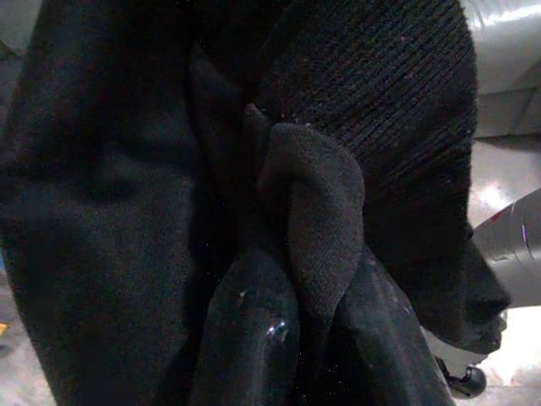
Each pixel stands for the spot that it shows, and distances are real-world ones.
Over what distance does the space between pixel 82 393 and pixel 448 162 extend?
0.338 feet

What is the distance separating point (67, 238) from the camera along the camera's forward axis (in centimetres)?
8.5

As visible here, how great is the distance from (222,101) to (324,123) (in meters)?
0.04

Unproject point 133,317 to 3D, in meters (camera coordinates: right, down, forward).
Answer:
(-0.034, 0.028, 0.082)

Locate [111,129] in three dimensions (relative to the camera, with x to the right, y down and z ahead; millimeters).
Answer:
(-43, -19, 90)

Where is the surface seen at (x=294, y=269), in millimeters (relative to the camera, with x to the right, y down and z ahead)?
(4, 12, 61)

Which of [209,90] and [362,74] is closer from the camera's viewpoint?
[362,74]

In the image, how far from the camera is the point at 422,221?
88 millimetres

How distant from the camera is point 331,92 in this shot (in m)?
0.07

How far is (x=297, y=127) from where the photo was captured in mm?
66

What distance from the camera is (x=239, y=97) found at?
87mm

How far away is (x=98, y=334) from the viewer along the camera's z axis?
0.08 meters

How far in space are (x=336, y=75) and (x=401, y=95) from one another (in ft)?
0.04

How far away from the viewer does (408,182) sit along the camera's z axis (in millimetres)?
80

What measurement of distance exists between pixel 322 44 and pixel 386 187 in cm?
3.5

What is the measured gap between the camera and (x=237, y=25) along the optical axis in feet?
0.26

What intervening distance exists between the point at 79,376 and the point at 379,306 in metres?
0.07

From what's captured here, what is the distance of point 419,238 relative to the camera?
93 mm

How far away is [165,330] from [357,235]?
0.167 feet
